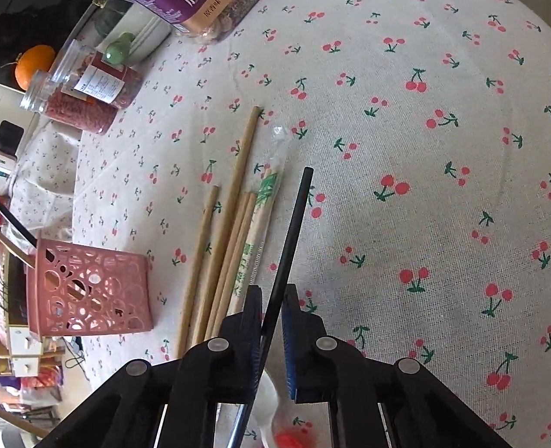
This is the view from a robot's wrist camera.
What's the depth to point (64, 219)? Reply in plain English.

It's about 22.4 inches away.

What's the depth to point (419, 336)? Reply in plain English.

It's about 4.0 inches away.

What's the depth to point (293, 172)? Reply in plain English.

It's about 5.9 inches away.

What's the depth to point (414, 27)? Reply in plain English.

It's about 4.7 inches away.

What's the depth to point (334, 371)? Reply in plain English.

It's about 2.7 inches away.

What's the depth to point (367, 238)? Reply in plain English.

It's about 4.8 inches away.

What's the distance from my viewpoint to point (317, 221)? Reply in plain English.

Depth: 5.4 inches.

